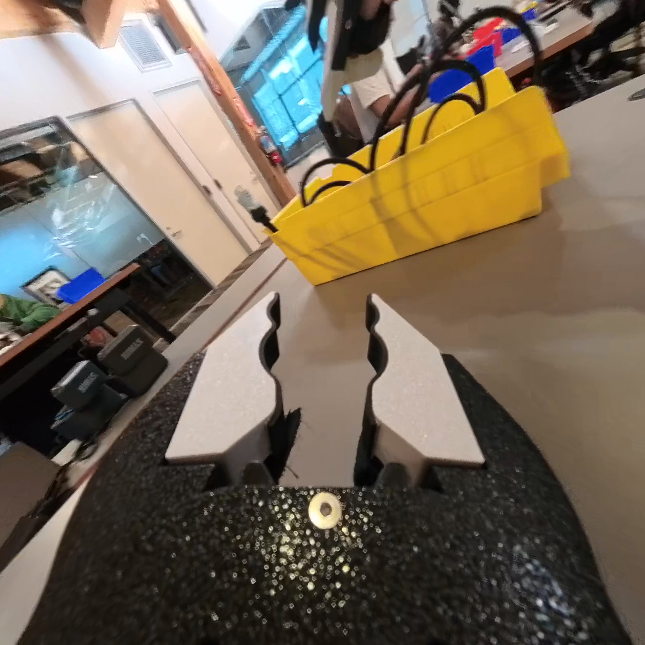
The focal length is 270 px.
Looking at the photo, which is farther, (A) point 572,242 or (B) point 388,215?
(B) point 388,215

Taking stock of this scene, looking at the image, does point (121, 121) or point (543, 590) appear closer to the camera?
point (543, 590)

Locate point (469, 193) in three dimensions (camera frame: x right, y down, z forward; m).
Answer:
(0.133, -0.117, 0.245)

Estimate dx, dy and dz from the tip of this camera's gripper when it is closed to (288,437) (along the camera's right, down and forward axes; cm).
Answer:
(-2.6, 10.3, 5.4)

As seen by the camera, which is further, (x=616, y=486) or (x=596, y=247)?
(x=596, y=247)

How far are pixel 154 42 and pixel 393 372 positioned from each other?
569.3 centimetres

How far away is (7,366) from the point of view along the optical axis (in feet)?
3.76

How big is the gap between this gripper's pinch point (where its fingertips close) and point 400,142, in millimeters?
180

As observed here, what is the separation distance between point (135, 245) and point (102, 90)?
1815mm

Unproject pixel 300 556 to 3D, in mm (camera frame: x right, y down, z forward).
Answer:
(-4, 38, 44)

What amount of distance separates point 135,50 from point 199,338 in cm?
511.9

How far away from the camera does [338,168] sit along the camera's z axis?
44.5 cm

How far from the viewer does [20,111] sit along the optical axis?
2711 millimetres

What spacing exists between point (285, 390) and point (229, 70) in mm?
6201

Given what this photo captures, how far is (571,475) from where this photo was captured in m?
0.11

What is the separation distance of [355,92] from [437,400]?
2.11 meters

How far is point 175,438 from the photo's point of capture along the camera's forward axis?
0.07 metres

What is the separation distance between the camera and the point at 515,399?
0.472 ft

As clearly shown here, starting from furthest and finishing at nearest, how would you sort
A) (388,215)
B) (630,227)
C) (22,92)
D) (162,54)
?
(162,54) → (22,92) → (388,215) → (630,227)

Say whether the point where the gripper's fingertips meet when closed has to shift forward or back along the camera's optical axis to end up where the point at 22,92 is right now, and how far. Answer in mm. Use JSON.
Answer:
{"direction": "forward", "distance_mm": 2572}

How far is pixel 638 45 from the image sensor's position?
1.73 m

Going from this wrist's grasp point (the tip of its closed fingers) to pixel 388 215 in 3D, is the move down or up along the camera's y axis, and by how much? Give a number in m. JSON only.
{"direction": "up", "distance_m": 0.095}

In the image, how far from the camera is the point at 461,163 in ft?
0.75

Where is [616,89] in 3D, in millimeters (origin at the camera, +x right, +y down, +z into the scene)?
(386, -306, 355)

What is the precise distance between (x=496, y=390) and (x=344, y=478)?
0.10m

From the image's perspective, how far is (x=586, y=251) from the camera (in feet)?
0.62

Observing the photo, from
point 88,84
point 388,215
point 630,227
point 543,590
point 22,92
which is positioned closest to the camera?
point 543,590
